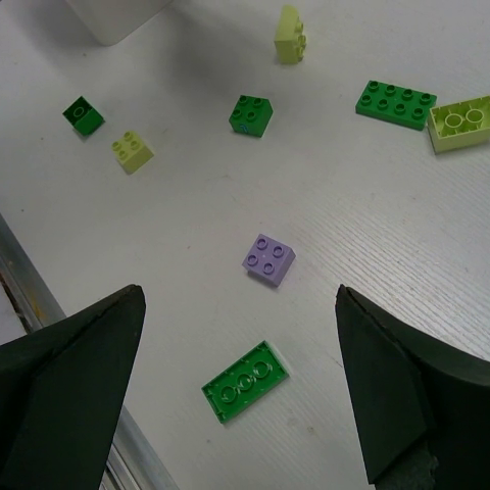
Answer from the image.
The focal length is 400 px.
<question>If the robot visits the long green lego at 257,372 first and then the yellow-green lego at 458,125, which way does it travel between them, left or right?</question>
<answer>Right.</answer>
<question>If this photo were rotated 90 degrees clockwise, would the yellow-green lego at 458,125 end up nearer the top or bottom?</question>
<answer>Bottom.</answer>
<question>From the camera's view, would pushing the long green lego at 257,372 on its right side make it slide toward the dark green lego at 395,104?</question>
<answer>No.</answer>
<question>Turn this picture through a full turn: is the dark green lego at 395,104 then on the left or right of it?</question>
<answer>Right.</answer>
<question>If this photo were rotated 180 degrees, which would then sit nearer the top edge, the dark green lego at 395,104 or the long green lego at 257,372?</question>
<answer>The long green lego.</answer>
